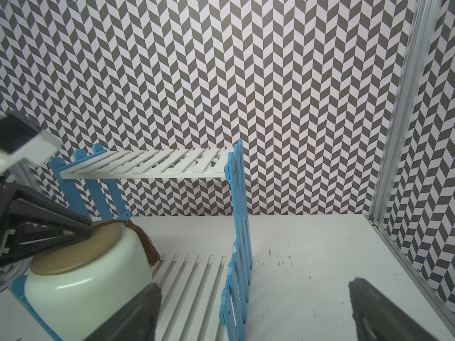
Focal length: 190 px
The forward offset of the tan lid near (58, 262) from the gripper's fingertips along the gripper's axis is 4.1 in.
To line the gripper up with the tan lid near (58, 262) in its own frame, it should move 9.2 in to the left and 4.0 in down.
